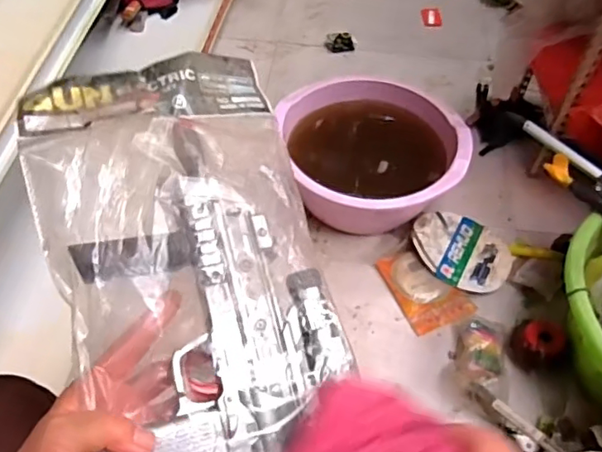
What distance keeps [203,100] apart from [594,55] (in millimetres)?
879

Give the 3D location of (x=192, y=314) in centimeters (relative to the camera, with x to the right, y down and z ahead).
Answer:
(-7.8, 6.3, 39.6)

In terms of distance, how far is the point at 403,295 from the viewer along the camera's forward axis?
1094mm

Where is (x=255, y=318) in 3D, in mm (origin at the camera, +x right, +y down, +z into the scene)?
(-32, 63, 385)

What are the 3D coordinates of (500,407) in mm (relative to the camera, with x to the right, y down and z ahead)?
(321, 293, 927)

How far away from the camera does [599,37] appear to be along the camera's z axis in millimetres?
1023

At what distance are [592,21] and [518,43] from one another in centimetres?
15.2

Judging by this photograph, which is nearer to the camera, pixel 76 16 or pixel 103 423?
pixel 103 423

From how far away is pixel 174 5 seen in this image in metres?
1.525

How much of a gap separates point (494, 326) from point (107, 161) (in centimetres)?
86.8

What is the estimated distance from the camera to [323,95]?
119.7cm

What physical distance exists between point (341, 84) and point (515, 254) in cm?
50.0

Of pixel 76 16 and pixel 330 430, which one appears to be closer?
pixel 330 430

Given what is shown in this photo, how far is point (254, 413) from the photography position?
1.195 feet

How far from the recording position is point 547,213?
125.7 cm

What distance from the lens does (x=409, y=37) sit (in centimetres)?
163.8

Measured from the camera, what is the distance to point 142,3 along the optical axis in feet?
4.883

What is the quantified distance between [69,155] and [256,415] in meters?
0.220

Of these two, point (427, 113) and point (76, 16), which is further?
point (427, 113)

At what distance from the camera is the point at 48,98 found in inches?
16.29

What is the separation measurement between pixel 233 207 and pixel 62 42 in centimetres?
57.3

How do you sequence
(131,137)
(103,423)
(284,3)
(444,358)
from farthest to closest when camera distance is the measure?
(284,3) > (444,358) > (131,137) > (103,423)

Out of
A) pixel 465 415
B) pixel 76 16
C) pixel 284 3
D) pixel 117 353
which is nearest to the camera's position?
pixel 117 353
